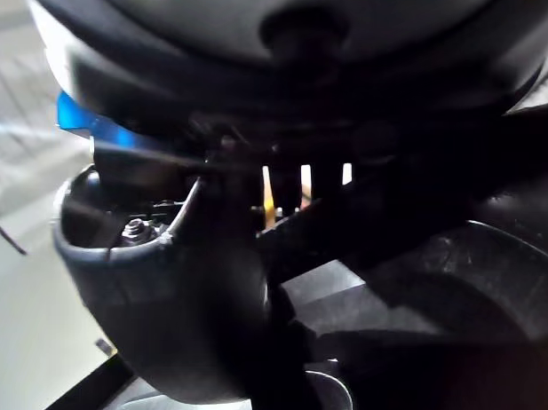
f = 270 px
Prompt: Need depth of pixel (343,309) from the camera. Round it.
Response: 6 cm

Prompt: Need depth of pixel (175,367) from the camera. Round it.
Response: 5 cm

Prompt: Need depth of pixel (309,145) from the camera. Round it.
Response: 5 cm

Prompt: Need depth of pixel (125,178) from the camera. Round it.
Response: 5 cm

